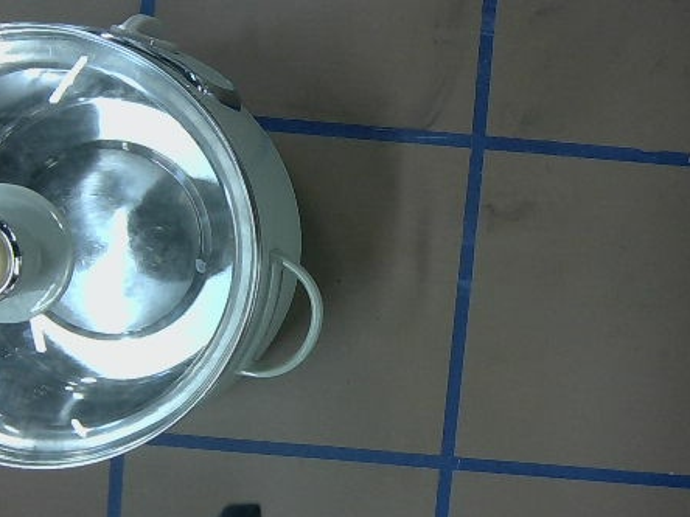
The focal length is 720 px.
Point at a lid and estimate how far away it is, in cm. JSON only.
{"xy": [89, 233], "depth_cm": 43.6}
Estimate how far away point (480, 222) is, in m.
0.519
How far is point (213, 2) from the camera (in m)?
0.507
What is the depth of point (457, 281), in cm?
52.1
